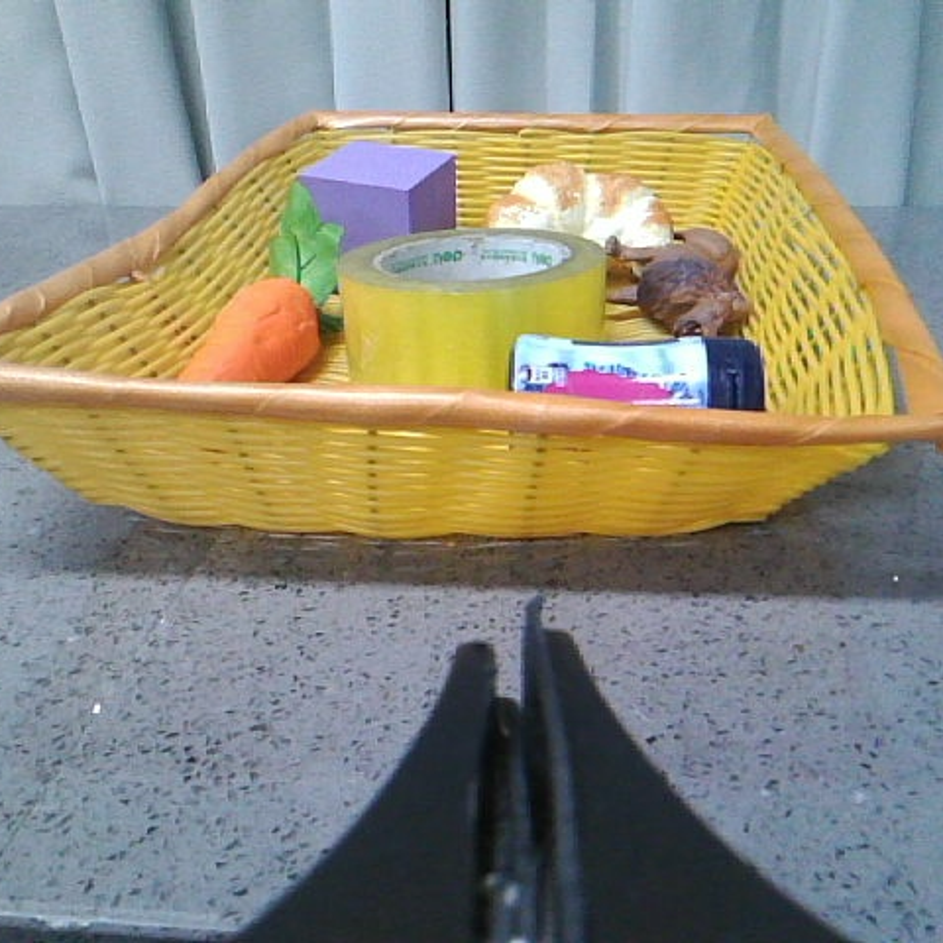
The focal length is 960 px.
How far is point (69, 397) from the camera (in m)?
0.255
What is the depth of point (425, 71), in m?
0.710
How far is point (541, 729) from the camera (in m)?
0.091
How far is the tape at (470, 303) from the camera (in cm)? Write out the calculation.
Actual size: about 10.2 cm
Edges: (345, 305), (604, 312)
Apparent size = sqrt((604 - 345)^2 + (312 - 305)^2) = 259 px
Distance = focal length * actual size / apparent size = 960 * 10.2 / 259 = 37.8 cm
